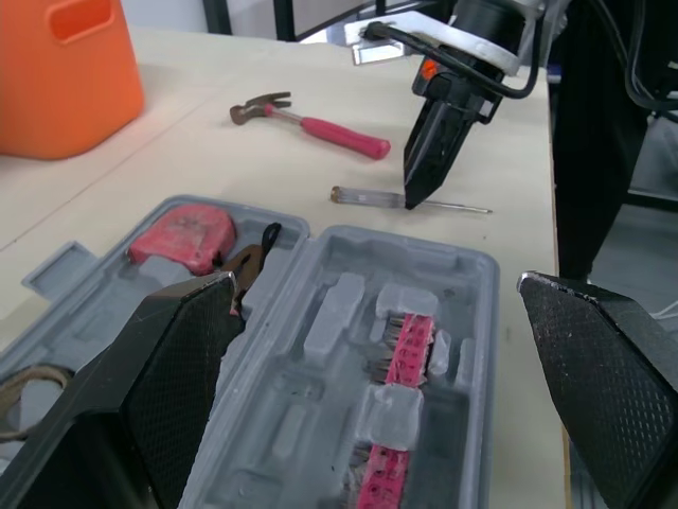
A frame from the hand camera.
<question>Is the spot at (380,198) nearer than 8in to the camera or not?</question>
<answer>no</answer>
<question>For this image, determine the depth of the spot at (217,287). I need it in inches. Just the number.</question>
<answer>3.5</answer>
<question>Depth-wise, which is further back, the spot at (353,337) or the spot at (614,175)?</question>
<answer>spot at (614,175)</answer>
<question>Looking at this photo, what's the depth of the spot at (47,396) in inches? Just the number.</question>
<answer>8.4</answer>
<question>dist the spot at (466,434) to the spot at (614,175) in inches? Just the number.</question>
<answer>35.7</answer>
